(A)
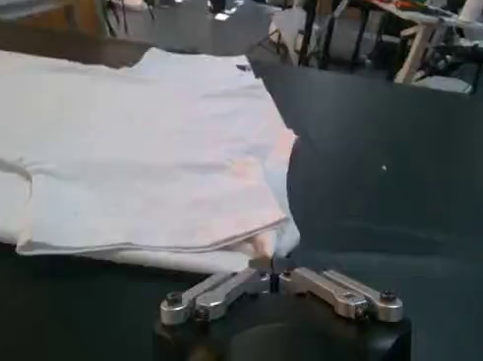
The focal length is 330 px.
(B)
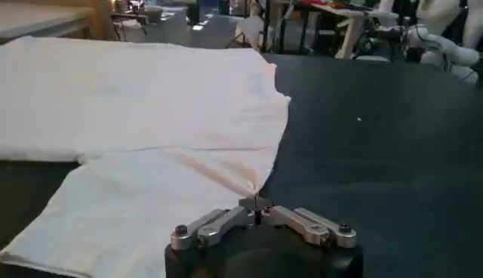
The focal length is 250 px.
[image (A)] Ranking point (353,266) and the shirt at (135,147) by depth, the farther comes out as the shirt at (135,147).
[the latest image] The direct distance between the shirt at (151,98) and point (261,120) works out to 0.18 metres.
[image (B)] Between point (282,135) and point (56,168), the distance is 0.26 metres.
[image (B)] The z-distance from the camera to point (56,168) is 0.26 metres.
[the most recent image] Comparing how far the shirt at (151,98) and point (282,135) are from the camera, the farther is the shirt at (151,98).
